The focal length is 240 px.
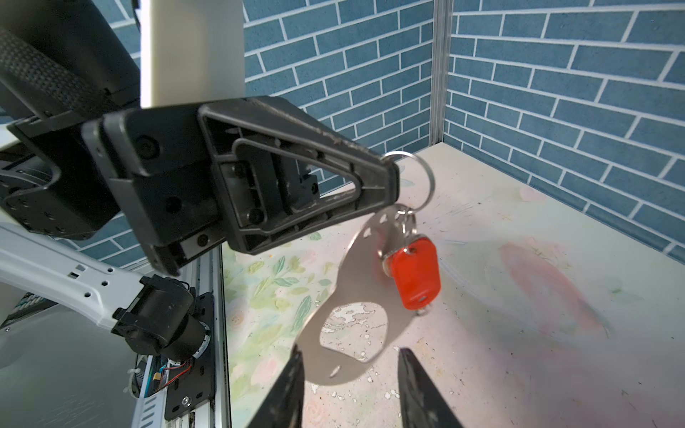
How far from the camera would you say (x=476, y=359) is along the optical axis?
339 mm

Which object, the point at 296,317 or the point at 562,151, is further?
the point at 562,151

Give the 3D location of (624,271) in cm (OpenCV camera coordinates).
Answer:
(44.3, 7.0, 38.7)

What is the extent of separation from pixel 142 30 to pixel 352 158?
0.293 feet

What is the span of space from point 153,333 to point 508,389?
47.1 cm

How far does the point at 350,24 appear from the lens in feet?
1.788

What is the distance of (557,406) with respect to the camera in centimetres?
29.1

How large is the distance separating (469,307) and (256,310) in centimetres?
37.8

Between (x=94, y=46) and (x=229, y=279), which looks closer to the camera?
(x=94, y=46)

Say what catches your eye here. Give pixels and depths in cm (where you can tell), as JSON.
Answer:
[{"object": "red tag", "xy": [416, 285]}, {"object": "small ring", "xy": [407, 212]}, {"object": "flat silver keyring", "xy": [356, 266]}, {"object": "floral worktop", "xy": [519, 296], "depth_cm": 38.9}]

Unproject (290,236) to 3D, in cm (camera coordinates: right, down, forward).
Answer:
(-2.4, 0.5, 10.1)

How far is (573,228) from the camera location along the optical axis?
459mm

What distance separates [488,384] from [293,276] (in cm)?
36.3

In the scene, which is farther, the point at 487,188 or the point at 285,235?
the point at 487,188

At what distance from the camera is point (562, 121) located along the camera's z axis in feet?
1.557

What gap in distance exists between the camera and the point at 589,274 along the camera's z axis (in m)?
0.393

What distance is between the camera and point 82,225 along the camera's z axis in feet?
0.463

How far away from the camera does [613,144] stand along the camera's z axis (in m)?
0.419
